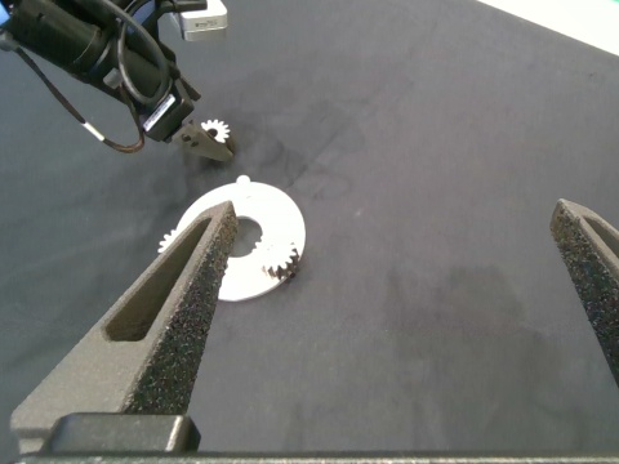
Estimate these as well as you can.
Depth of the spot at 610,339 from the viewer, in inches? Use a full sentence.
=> Measured from the camera, the spot at 610,339 is 3.5 inches away.
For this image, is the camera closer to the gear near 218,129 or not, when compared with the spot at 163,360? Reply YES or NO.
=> NO.
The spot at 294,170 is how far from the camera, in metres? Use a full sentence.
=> From the lens, the spot at 294,170 is about 0.497 metres away.
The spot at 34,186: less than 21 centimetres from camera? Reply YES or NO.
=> NO.
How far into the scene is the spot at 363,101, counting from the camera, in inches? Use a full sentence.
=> The distance between the lens and the spot at 363,101 is 21.3 inches.
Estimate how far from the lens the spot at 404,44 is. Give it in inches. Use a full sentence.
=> From the viewpoint of this photo, the spot at 404,44 is 23.0 inches away.
